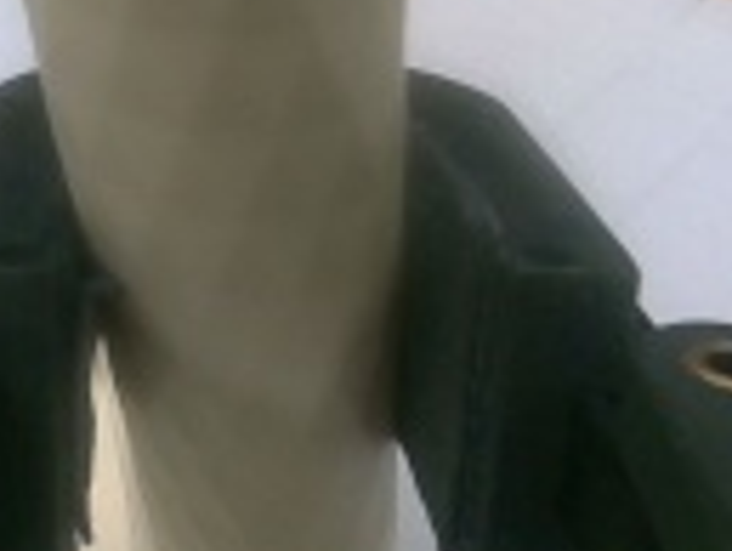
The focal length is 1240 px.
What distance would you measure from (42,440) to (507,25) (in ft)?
0.99

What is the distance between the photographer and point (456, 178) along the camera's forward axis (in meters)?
0.09

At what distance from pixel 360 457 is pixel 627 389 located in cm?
2.9

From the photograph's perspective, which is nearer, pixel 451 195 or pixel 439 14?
pixel 451 195

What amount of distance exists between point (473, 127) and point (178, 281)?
0.085 ft

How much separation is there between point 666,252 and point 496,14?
10.5cm

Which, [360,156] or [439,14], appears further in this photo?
[439,14]

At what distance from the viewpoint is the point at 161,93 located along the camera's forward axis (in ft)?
0.24

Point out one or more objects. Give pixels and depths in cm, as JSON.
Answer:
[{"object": "brush", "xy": [195, 25], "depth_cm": 6.9}]

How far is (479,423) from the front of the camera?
0.08m

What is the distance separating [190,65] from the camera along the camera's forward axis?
0.233ft

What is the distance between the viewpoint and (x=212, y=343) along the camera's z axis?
8.6cm

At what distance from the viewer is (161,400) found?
0.301ft

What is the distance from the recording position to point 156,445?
9.6 cm

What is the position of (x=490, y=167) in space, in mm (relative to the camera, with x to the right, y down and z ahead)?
(8, -8, 89)

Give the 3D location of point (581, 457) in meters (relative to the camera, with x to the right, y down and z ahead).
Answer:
(0.013, 0.011, 0.082)

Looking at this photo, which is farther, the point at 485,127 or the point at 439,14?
the point at 439,14

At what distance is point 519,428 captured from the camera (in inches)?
3.24
